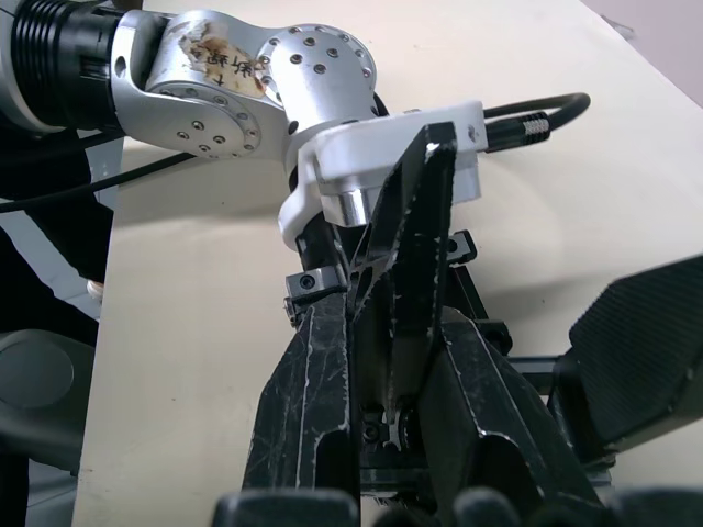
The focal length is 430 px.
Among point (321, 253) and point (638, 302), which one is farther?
point (321, 253)

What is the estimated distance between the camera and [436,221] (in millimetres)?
65

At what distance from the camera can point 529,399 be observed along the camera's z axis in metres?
0.06

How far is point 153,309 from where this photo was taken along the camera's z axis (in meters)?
0.21

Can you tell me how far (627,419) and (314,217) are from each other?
0.12 meters

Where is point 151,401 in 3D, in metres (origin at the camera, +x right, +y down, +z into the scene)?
(-0.088, 0.058, 0.183)

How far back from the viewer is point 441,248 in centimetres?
6.5

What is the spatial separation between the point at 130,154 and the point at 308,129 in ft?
0.50

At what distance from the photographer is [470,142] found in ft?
0.35

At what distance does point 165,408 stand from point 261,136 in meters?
0.13

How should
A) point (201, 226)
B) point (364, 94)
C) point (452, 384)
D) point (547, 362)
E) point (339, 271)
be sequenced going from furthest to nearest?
1. point (201, 226)
2. point (364, 94)
3. point (339, 271)
4. point (547, 362)
5. point (452, 384)

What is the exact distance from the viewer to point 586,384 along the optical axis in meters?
0.09

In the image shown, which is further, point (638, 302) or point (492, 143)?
point (492, 143)

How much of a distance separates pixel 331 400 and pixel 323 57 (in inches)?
6.64

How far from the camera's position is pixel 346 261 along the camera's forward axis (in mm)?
148

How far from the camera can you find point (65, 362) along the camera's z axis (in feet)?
1.12

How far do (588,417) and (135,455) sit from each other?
0.16 m

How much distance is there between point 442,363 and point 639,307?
3.9 cm

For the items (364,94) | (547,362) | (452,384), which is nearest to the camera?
(452,384)

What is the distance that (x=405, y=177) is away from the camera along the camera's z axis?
6.9cm

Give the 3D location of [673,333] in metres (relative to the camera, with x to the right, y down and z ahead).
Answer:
(0.051, 0.011, 0.070)

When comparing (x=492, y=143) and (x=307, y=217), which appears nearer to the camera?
(x=492, y=143)

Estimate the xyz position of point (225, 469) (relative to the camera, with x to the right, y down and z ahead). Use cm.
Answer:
(-5.1, 7.9, 16.7)
